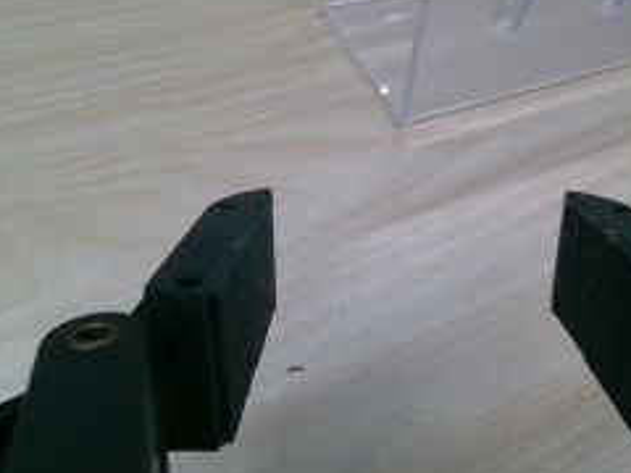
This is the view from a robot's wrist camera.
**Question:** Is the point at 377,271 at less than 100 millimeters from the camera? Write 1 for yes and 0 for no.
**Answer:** 0

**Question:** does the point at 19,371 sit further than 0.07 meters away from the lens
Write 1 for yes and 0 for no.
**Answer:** 1

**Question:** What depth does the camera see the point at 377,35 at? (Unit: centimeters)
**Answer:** about 20.2 centimeters

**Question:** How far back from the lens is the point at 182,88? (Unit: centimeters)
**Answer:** about 18.6 centimeters

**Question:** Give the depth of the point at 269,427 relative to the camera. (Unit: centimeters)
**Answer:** about 12.5 centimeters

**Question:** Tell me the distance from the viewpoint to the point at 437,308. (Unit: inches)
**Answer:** about 5.6 inches

